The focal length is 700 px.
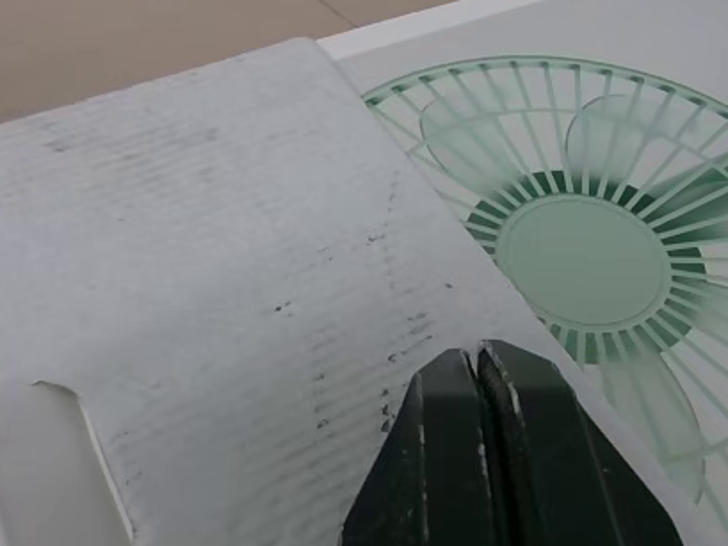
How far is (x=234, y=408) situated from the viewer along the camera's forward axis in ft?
0.344

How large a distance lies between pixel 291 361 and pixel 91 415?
2.9 cm

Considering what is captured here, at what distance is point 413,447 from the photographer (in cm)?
6.8

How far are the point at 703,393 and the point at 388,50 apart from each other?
9.4cm

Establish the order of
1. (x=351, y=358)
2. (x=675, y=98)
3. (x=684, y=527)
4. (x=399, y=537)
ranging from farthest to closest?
(x=675, y=98)
(x=351, y=358)
(x=684, y=527)
(x=399, y=537)

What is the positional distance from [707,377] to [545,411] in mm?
54

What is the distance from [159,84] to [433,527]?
0.361 feet

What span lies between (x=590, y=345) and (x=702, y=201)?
0.126ft

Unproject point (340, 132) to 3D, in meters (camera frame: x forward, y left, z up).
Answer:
(0.126, 0.004, 0.025)

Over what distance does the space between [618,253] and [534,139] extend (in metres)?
0.028

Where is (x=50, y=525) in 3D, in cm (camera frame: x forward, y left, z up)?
(8.5, 3.8, -3.1)

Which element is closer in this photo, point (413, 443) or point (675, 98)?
point (413, 443)

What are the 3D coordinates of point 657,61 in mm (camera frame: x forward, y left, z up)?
(150, -65, 47)

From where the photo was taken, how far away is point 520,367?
0.260 ft

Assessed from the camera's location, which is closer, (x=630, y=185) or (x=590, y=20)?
(x=630, y=185)

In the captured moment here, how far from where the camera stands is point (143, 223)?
11.8 centimetres

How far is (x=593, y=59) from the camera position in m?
0.144

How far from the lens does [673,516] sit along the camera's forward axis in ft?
0.292

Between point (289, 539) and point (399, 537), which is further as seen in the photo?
point (289, 539)

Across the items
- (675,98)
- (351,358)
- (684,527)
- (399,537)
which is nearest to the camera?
(399,537)

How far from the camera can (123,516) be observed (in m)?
0.087

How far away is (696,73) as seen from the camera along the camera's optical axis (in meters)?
0.147

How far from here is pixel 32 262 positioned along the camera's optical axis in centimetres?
11.3
